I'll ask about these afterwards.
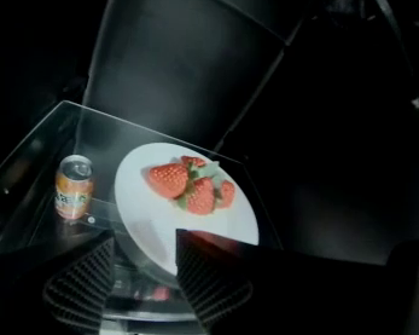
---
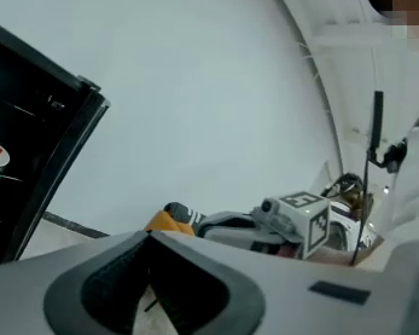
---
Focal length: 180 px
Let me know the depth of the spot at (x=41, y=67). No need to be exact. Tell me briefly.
About 10 inches from the camera.

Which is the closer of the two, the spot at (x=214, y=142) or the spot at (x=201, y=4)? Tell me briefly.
The spot at (x=201, y=4) is in front.

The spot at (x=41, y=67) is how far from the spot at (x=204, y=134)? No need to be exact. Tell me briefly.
approx 48 inches

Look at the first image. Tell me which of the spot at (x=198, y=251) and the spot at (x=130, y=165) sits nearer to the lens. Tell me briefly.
The spot at (x=198, y=251), I think.

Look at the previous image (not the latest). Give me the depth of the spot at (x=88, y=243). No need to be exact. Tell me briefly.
3 inches or so.

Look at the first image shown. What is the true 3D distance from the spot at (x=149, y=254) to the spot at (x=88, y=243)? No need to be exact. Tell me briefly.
approx 2 inches

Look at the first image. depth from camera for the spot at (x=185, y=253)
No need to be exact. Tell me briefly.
That's 4 inches.

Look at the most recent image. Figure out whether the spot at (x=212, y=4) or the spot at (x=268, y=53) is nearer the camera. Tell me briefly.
Looks like the spot at (x=212, y=4).

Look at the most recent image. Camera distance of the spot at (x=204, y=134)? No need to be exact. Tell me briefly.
56 inches, roughly.

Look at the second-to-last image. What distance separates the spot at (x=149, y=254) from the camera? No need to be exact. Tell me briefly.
It's 5 inches away.

